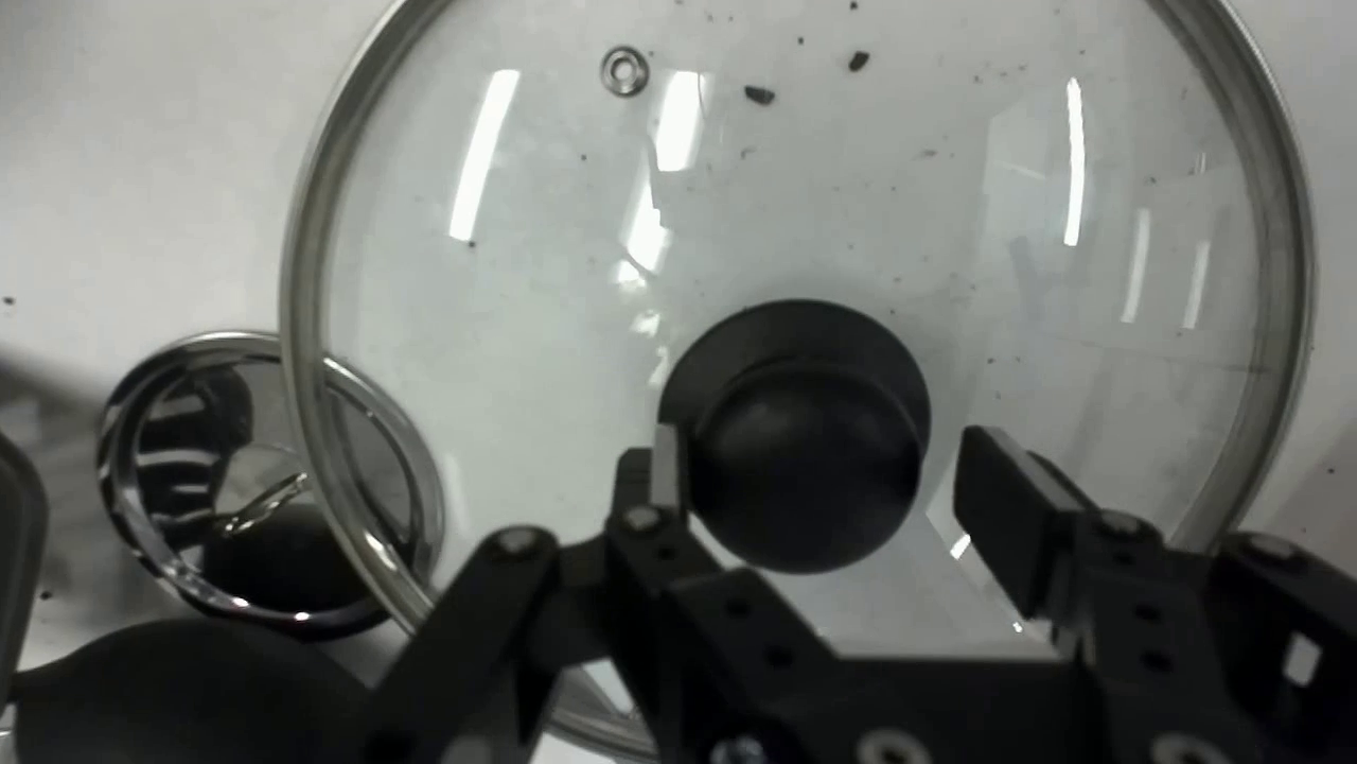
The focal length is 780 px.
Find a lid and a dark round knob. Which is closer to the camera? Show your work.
Lid: pixel (610, 173), depth ≈ 19.4 cm
Dark round knob: pixel (808, 449), depth ≈ 16.1 cm
Depths: 16.1 < 19.4
Closer to the camera: dark round knob
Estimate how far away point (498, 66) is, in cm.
18.6
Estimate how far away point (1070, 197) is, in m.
0.19
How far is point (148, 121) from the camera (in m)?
0.20
